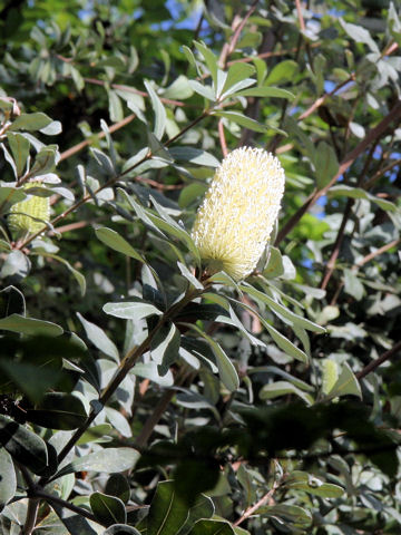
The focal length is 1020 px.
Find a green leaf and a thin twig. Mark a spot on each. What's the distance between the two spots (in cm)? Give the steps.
Green leaf: at (103, 461), depth: about 80.0 cm
Thin twig: at (108, 184), depth: about 99.6 cm
Offset across the image: about 23.5 cm
Depth offset = 99.6 - 80.0 = 19.6 cm
Distance = sqrt(offset across the image^2 + depth offset^2) = sqrt(23.5^2 + 19.6^2) = 30.6 cm
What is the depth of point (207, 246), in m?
0.852
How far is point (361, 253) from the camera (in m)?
1.340
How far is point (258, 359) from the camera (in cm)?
127.6
